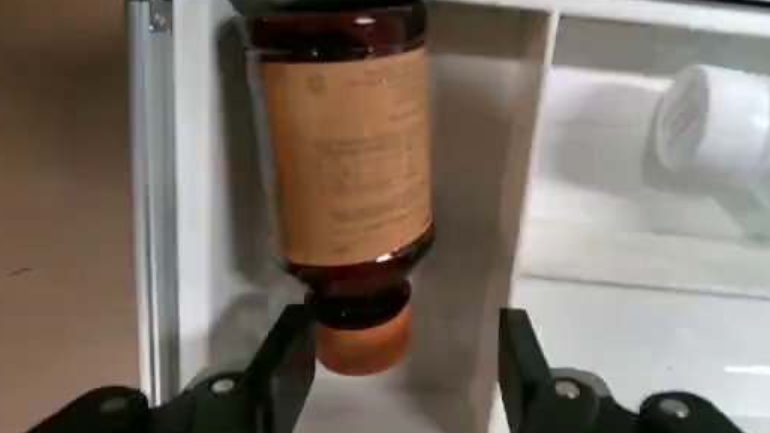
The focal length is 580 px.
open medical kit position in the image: [167, 153]
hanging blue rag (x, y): not in view
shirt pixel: not in this picture
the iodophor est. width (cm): 3.6
